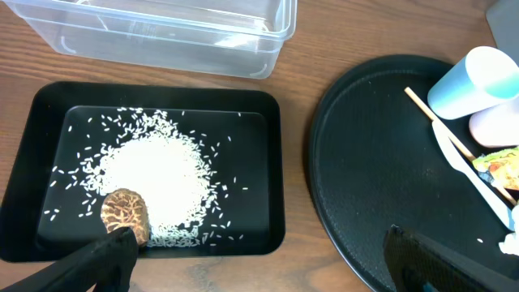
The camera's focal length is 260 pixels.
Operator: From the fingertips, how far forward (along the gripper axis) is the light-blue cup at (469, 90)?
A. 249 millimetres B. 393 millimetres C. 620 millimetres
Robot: A. 249 millimetres
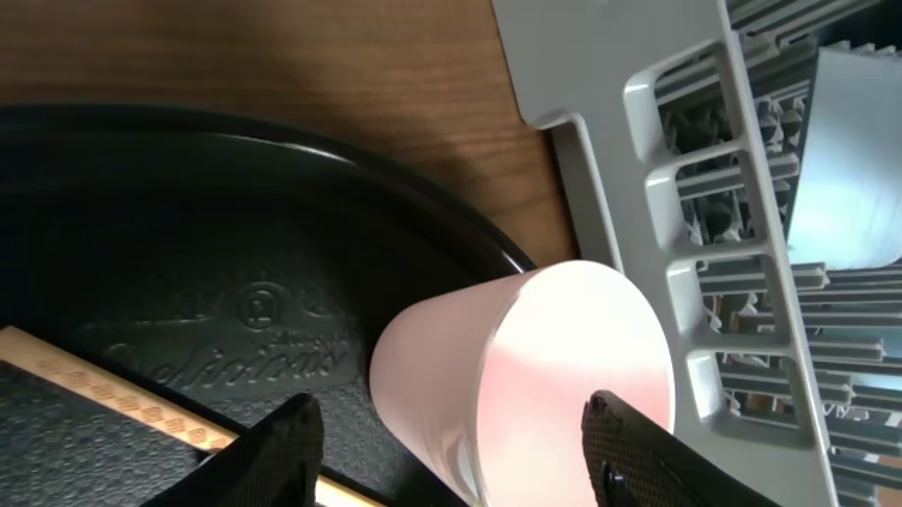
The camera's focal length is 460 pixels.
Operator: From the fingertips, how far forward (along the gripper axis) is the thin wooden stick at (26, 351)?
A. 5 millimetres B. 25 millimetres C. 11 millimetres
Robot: B. 25 millimetres
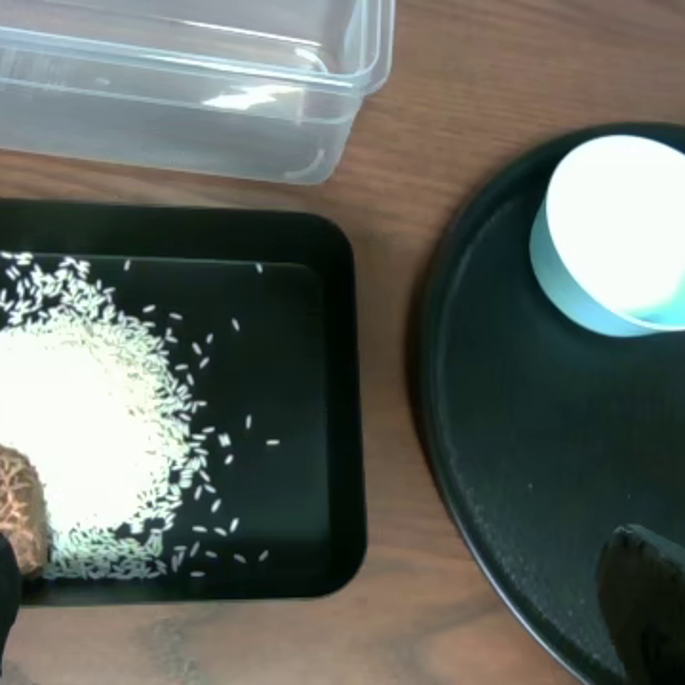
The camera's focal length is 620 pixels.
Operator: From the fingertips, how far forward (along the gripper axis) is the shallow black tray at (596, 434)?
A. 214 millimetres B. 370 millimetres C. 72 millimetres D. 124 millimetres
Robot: A. 214 millimetres
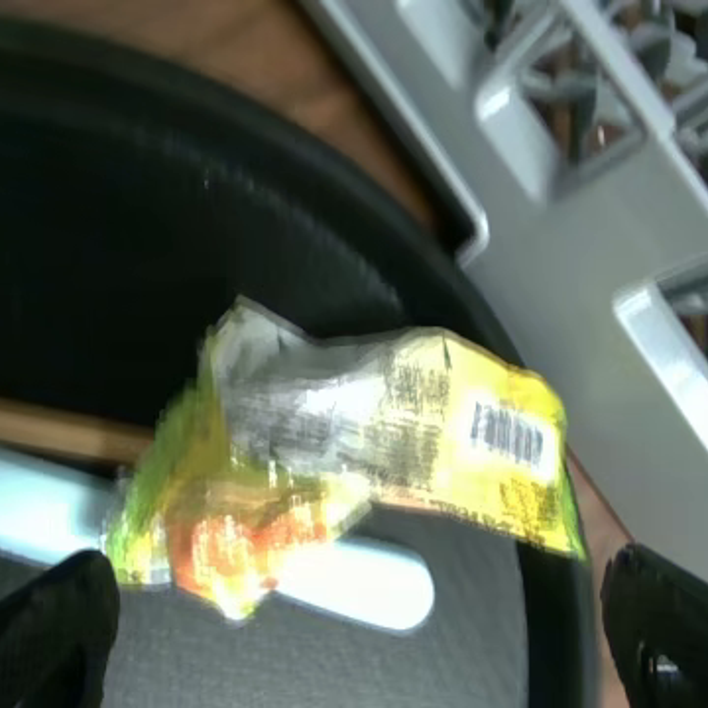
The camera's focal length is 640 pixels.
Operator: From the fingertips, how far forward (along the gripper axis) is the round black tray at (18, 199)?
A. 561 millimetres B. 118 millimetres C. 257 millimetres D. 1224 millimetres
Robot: B. 118 millimetres
